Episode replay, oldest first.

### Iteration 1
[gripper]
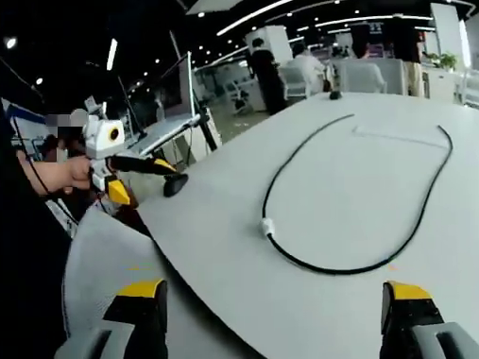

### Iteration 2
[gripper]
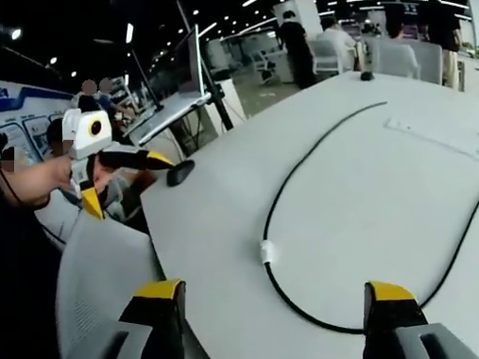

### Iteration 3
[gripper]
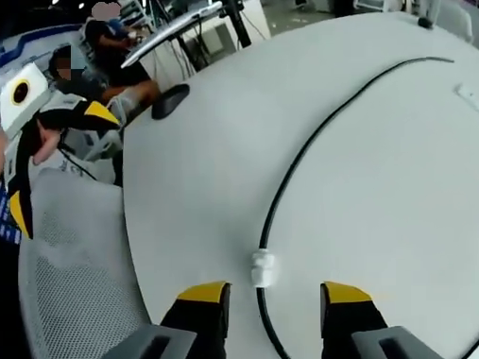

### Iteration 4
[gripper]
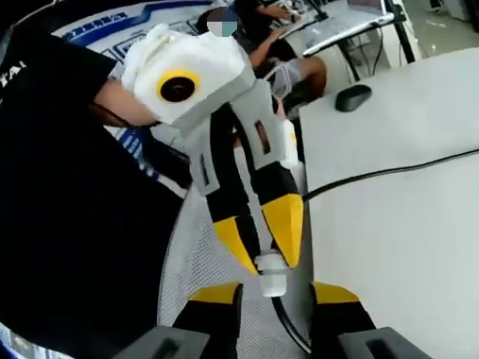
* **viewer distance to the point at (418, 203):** 180mm
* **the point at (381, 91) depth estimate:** 335mm
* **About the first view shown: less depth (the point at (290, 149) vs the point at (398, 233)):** The point at (398, 233)
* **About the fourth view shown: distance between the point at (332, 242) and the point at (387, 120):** 251mm
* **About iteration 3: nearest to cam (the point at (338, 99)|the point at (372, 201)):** The point at (372, 201)
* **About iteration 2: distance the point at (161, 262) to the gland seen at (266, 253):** 205mm
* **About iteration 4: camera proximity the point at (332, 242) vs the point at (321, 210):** The point at (332, 242)
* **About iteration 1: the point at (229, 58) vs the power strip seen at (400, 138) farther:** The point at (229, 58)
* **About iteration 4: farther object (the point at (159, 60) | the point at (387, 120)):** The point at (387, 120)
